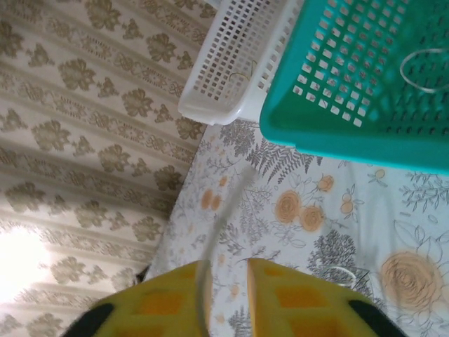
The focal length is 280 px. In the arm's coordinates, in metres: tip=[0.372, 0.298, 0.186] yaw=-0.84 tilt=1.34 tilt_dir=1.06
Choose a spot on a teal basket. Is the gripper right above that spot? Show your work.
Teal basket: pixel (340, 101)
Where the gripper would land: right of the image
Error right in the image ≈ 0.019 m (measured in the arm's xy plane; from this camera angle, the point appears left of the landing spot)
Error up in the image ≈ 0.177 m
Image right, in the arm's axes = (cos(yaw), sin(yaw)) = (cos(-0.84), sin(-0.84)) = (0.667, -0.745)
Image up, in the arm's axes = (-sin(yaw), cos(yaw)) = (0.745, 0.667)
Move = error right · image right + error up · image up = 0.019 · (0.667, -0.745) + 0.177 · (0.745, 0.667) = (0.145, 0.104) m
New position = tip + move = (0.372, 0.298) + (0.145, 0.104) = (0.517, 0.402) m
Distance to move = √(0.145² + 0.104²) = 0.178 m
Lined up (within 0.02 m)? 0.178 ≥ 0.02, so no
